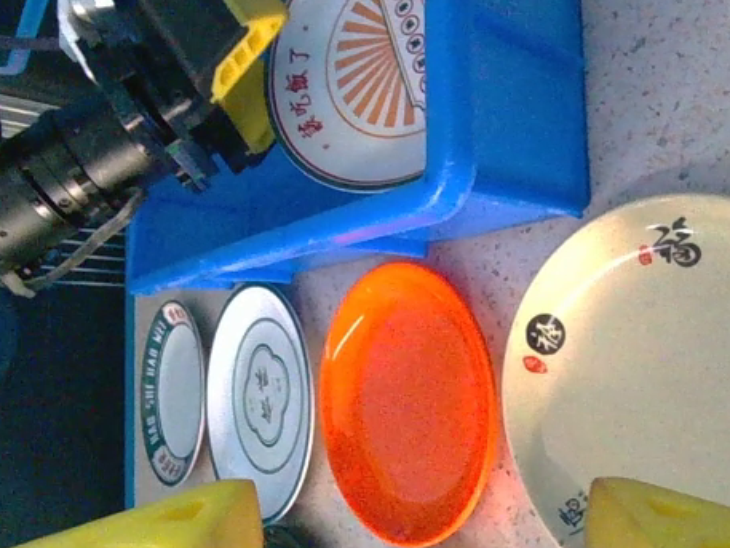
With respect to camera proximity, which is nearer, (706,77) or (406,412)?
(706,77)

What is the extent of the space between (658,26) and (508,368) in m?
0.15

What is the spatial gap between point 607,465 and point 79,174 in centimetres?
28.0

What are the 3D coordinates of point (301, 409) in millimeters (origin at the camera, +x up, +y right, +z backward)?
(-95, -44, -441)

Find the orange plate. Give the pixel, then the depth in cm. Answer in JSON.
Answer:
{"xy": [408, 400], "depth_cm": 35.1}

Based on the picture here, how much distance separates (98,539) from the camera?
0.241ft

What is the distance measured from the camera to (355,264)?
16.11 inches

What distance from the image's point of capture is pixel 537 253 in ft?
0.94

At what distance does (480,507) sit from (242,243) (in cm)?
17.6

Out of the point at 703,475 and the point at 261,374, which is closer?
the point at 703,475

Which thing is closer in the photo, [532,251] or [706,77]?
[706,77]

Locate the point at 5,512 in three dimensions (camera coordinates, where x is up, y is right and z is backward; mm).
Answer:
(-279, -419, -756)

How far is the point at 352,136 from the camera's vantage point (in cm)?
35.3

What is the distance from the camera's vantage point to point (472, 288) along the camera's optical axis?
1.056 feet

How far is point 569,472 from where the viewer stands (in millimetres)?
261

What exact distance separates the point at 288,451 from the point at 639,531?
0.41 metres

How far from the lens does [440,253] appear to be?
34.3 cm

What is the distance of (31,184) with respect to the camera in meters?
0.31
